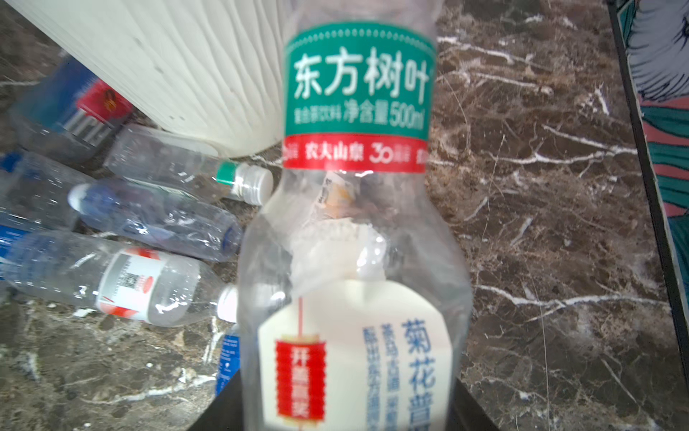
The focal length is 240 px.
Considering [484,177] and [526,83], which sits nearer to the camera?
[484,177]

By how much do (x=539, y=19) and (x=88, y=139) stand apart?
2.122 ft

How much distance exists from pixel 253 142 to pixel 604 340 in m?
0.43

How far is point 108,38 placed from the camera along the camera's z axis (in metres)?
0.16

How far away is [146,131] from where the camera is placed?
0.26 m

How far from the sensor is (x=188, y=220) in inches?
9.49

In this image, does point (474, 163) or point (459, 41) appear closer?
point (474, 163)

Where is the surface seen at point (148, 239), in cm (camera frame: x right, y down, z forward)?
(-19.8, 1.6, 24.7)

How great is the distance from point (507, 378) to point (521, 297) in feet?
0.26

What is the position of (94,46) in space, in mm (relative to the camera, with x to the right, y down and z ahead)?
(-169, -113, 165)

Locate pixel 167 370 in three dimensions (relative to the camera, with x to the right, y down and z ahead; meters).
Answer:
(-0.182, 0.145, 0.252)

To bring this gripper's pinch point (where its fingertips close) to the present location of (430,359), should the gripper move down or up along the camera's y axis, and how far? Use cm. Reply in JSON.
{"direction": "up", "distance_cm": 2.4}

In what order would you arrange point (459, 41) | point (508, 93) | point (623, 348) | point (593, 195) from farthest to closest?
point (459, 41)
point (508, 93)
point (593, 195)
point (623, 348)

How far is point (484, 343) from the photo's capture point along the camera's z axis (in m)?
0.25

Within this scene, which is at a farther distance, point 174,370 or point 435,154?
point 435,154

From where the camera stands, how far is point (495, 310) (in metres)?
0.26

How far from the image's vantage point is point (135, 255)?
0.23 metres

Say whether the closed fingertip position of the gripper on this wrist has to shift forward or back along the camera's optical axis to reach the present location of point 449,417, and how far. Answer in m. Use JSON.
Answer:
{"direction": "back", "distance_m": 0.035}

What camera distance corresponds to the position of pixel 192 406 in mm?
243

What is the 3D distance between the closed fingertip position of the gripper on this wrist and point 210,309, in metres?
0.19

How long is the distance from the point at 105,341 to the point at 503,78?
0.58m

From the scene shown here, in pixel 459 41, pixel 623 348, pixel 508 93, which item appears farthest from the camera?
pixel 459 41

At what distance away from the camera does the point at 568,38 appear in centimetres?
35.6

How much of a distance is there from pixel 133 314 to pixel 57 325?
143 mm

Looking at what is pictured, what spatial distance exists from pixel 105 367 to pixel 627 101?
0.70 m

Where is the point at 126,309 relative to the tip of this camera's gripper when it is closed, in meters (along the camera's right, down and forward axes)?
(-0.190, 0.021, 0.118)

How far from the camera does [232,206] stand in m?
0.30
